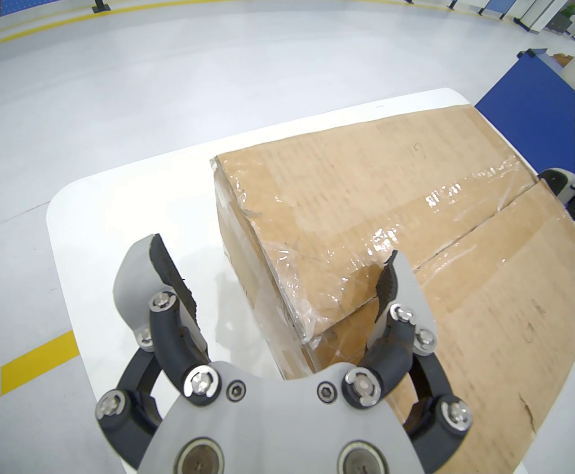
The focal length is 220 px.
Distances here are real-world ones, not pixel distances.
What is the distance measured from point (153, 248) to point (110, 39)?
231.1 centimetres

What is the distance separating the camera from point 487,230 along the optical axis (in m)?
0.155

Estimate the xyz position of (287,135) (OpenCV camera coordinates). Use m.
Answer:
(0.015, -0.190, 0.383)

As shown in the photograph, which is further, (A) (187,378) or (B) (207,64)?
(B) (207,64)

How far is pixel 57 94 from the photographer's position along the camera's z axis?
114.5 cm

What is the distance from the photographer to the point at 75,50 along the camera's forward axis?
4.338ft

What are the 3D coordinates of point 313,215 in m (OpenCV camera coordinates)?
(0.020, -0.015, 0.128)

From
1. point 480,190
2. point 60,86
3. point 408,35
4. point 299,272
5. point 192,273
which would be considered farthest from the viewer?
point 408,35

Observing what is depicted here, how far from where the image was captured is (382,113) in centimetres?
46.9

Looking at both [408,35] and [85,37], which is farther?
[408,35]

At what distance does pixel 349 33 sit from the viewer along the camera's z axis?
2.062 meters

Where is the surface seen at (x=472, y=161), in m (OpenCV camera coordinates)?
(0.176, -0.072, 0.185)

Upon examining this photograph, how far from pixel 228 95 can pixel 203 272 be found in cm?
149.0

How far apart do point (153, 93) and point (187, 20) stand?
39.95 inches

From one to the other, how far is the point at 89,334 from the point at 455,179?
1.222 ft

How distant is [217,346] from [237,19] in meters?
2.622

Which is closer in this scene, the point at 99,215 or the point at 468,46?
the point at 99,215

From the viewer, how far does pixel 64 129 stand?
1.061 metres

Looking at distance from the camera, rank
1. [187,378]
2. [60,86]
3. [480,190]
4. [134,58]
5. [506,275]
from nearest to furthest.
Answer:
[187,378], [506,275], [480,190], [60,86], [134,58]

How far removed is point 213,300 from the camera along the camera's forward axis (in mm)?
249

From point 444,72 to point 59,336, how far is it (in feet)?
12.066

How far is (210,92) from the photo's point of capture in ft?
4.408

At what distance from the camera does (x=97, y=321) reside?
8.53 inches
